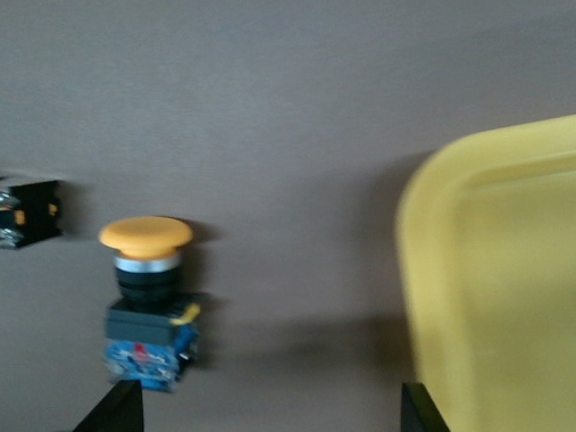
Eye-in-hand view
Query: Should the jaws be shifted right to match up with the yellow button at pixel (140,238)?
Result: No
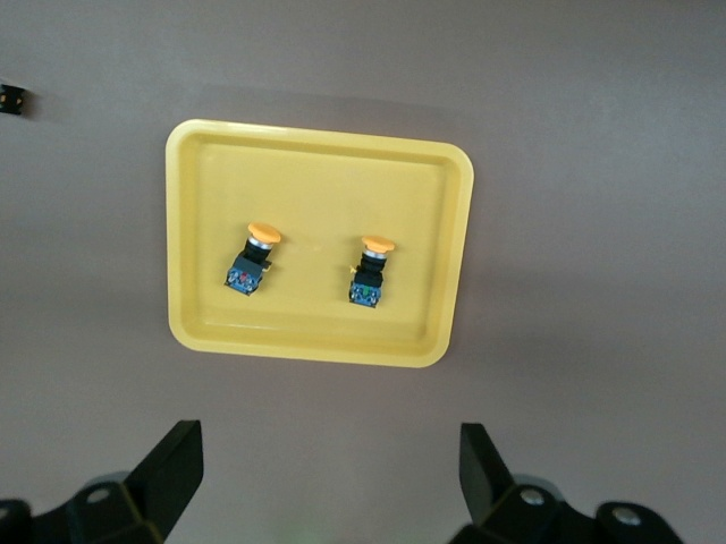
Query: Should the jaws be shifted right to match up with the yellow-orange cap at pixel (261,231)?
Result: No
